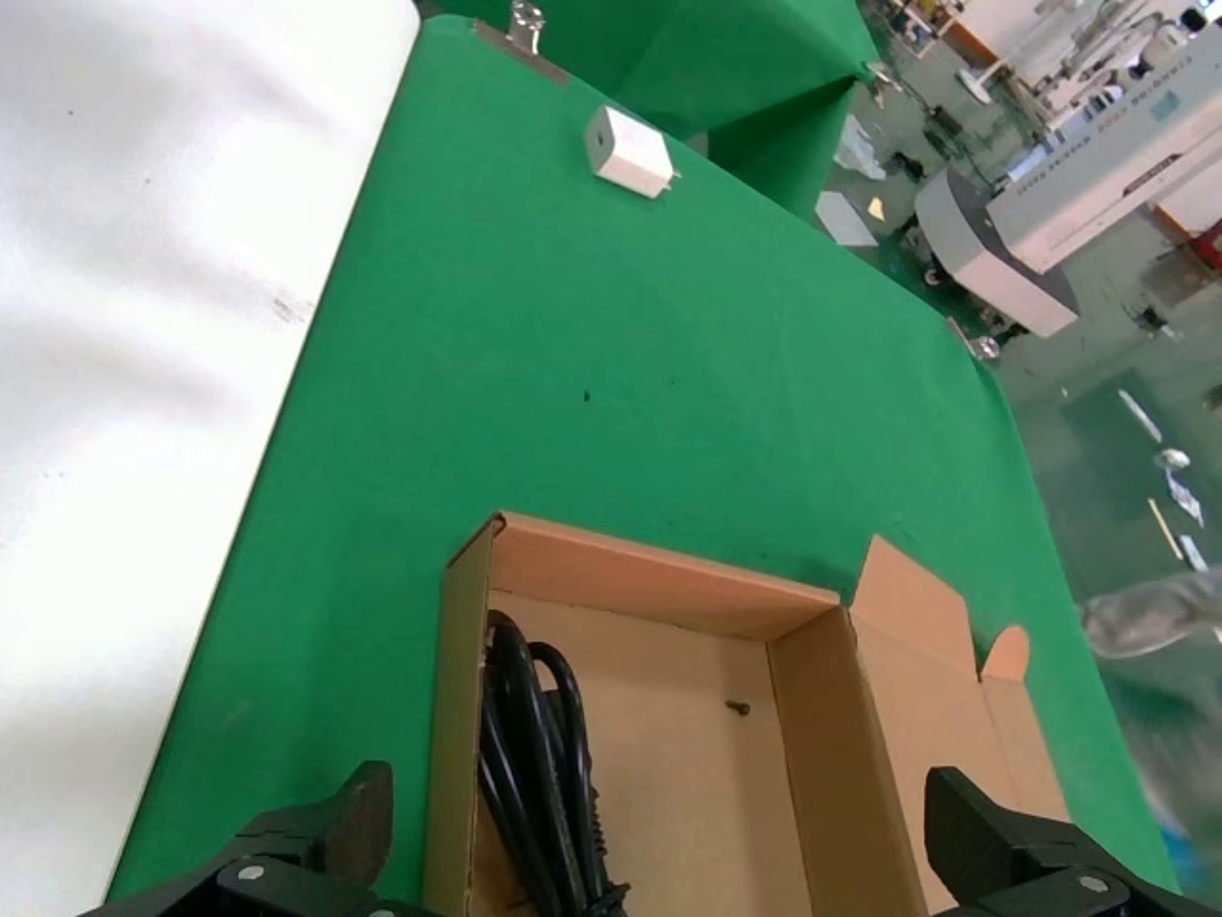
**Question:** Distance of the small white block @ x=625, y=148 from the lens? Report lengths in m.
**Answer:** It's about 0.508 metres away.

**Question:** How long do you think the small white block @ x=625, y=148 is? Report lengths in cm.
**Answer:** About 6.8 centimetres.

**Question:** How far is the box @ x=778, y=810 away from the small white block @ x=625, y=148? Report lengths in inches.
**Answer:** It comes to 16.3 inches.

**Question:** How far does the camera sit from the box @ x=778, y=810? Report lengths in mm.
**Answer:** Approximately 328 millimetres.

